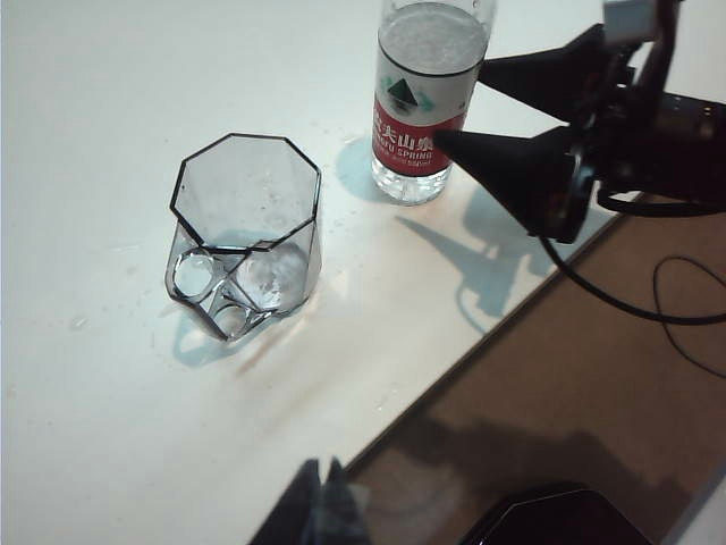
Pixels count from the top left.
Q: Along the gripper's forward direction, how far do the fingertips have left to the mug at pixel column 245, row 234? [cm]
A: 28.0 centimeters or so.
